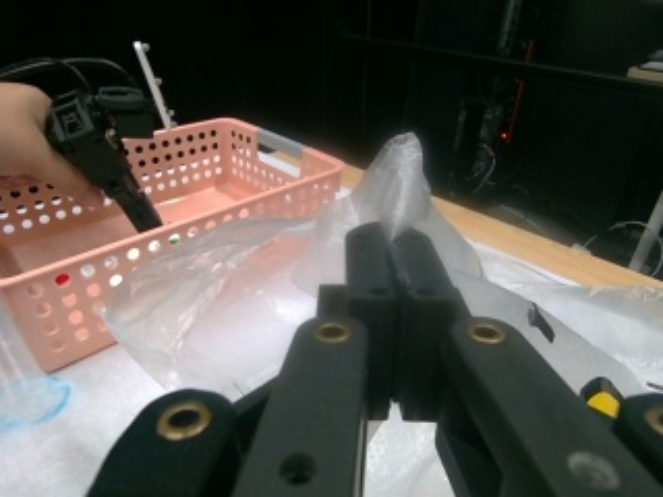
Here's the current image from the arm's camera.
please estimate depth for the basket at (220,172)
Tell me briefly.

56.3 centimetres or so.

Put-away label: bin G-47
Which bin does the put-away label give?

Bin G-47

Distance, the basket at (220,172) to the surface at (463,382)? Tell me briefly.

53.4 centimetres

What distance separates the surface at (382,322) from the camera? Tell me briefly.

About 8.0 centimetres from the camera.

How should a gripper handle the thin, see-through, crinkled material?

Pinch it firmly and move it slowly so that it doesn't tear or snag.

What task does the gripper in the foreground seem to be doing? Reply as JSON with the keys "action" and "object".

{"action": "gripping", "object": "clear plastic bag or sheet"}

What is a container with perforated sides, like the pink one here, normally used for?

Storing and carrying items

